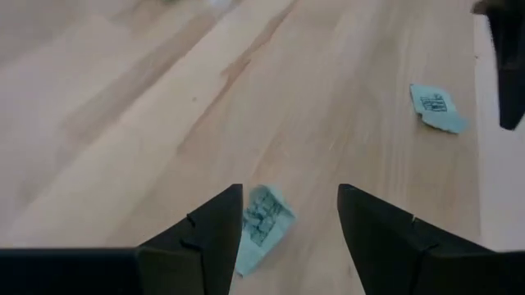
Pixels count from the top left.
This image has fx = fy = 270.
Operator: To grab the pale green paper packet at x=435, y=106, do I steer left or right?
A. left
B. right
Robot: B. right
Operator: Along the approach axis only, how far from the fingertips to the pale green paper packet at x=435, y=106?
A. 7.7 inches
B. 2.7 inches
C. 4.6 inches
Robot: C. 4.6 inches
